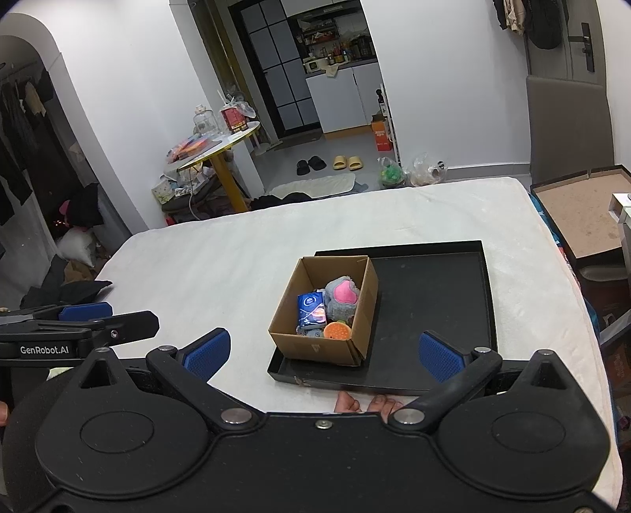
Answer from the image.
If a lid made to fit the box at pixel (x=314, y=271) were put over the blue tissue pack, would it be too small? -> no
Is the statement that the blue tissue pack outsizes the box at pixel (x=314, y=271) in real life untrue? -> yes
